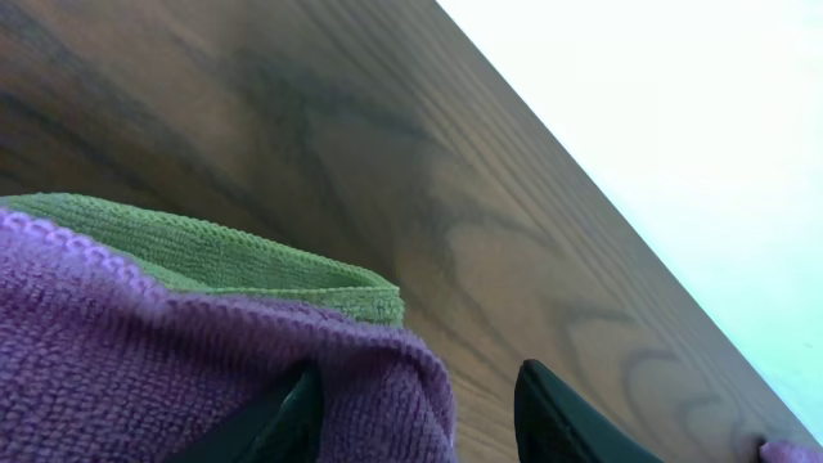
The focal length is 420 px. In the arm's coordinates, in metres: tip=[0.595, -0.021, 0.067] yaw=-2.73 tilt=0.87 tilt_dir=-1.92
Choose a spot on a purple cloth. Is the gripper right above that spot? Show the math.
Purple cloth: pixel (135, 359)
Going straight down, the gripper lands at: (390, 374)
Offset right in the image ≈ -0.049 m
Offset up in the image ≈ 0.004 m
Image right, in the arm's axes = (cos(yaw), sin(yaw)) = (cos(-2.73), sin(-2.73)) = (-0.916, -0.400)
Image up, in the arm's axes = (-sin(yaw), cos(yaw)) = (0.400, -0.916)
Move = offset right × image right + offset up × image up = -0.049 × (-0.916, -0.400) + 0.004 × (0.400, -0.916) = (0.046, 0.016) m
Goal = tip + move = (0.595, -0.021) + (0.046, 0.016) = (0.641, -0.005) m
Length of the move = √(0.046² + 0.016²) = 0.049 m
Lined up (within 0.02 m)? 0.049 ≥ 0.02, so no
